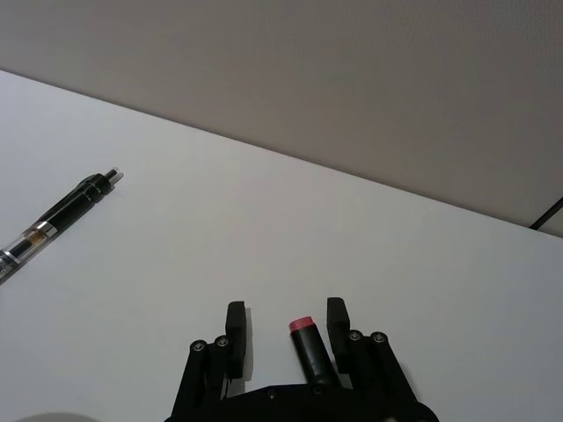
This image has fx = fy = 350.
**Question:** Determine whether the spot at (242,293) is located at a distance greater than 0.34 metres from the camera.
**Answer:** nope

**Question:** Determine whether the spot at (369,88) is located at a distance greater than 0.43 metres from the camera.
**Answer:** nope

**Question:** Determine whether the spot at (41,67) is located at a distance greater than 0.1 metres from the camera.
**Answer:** yep

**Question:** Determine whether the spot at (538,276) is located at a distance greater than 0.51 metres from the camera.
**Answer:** nope

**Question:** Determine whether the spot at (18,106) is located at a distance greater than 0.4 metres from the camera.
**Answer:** nope

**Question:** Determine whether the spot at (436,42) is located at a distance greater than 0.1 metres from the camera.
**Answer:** yep

